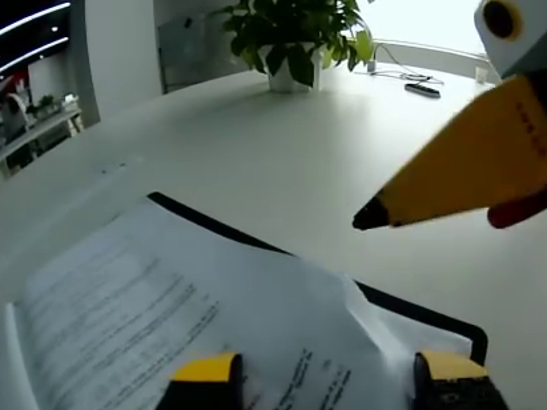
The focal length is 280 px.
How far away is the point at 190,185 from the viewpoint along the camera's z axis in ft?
0.964

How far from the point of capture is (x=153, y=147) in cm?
43.3

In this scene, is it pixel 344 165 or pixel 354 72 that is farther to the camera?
pixel 354 72

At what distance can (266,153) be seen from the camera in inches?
13.38

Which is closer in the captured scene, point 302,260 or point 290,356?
point 290,356

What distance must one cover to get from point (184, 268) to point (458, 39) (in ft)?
7.361

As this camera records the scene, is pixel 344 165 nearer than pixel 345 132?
Yes

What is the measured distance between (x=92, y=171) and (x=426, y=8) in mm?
2234

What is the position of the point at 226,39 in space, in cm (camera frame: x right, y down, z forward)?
(-54.0, -165.6, 245.5)

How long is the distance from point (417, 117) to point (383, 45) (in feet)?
5.766

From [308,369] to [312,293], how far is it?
44mm

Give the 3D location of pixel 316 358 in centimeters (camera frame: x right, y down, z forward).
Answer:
(1.7, 6.9, 11.2)

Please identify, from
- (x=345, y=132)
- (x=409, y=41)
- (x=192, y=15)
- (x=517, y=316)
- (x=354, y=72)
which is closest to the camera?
(x=517, y=316)

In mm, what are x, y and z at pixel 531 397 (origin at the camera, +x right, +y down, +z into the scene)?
(127, 98, 70)

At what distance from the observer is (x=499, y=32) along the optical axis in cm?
9.1

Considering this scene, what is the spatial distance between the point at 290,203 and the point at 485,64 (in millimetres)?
2095

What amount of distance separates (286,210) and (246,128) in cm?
24.5

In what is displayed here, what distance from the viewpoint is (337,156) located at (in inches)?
12.45

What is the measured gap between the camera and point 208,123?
50.1cm

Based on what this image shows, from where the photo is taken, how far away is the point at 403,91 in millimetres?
660

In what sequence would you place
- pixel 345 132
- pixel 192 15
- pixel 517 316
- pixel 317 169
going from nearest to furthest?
pixel 517 316 < pixel 317 169 < pixel 345 132 < pixel 192 15

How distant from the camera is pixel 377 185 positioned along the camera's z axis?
25.3 centimetres

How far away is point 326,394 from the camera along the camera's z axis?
9.7 cm
